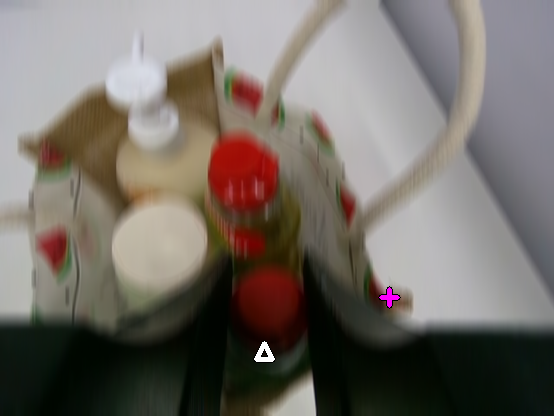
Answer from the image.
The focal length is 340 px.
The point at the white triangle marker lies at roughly 0.111 m from the camera.
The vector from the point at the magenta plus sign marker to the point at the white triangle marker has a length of 0.077 m.
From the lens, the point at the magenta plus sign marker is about 0.162 m away.
